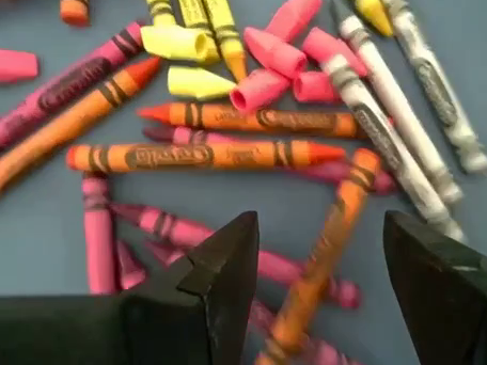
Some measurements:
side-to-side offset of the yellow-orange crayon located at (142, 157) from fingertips 2.4 inches left
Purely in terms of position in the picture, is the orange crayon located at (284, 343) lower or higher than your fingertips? lower
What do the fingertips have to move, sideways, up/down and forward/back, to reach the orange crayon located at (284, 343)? 0.5 inches left, 1.3 inches down and 0.5 inches back
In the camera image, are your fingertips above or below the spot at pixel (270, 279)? above
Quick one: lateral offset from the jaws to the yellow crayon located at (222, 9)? 1.4 inches left
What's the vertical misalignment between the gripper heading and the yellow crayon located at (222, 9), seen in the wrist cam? 2.7 inches up
